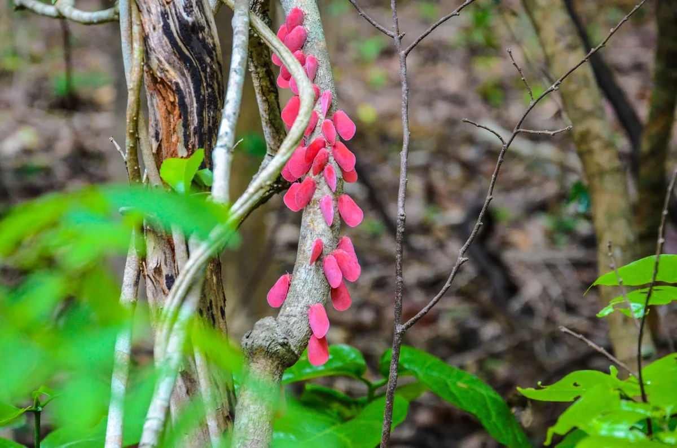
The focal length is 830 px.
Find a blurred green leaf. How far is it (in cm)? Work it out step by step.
Pixel: (332, 367)
Edge pixels: (282, 375), (363, 359)
Size in the image = sqrt((363 - 282)**2 + (375 - 359)**2) = 83 px
True size ~ 5.9 cm
Distance = focal length * true size / size in the image = 830 * 5.9 / 83 = 59.0 cm
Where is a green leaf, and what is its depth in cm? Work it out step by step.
Pixel: (572, 386)
Edge pixels: (522, 394), (621, 381)
Size in the image = sqrt((621 - 522)**2 + (394 - 381)**2) = 100 px
True size ~ 5.1 cm
Distance = focal length * true size / size in the image = 830 * 5.1 / 100 = 42.3 cm
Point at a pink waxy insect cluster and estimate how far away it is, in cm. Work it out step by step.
Pixel: (305, 189)
Edge pixels: (297, 8), (327, 357)
Size in the image = sqrt((327 - 297)**2 + (357 - 8)**2) = 350 px
True size ~ 19.9 cm
Distance = focal length * true size / size in the image = 830 * 19.9 / 350 = 47.2 cm
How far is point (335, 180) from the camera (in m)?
0.472
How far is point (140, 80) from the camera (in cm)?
46.2
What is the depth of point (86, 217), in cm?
32.7
